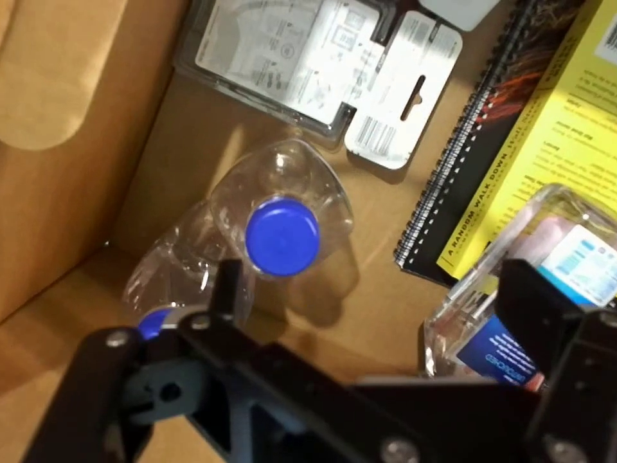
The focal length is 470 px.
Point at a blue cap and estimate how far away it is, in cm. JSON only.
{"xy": [283, 236], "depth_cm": 19.2}
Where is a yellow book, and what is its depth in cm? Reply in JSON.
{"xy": [598, 148], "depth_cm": 31.1}
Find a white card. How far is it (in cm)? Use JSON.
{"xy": [283, 58], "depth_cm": 32.1}
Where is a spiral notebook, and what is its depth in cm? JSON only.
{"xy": [437, 193], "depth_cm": 35.5}
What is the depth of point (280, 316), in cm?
38.9
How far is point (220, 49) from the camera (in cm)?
31.9
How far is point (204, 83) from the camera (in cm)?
32.7
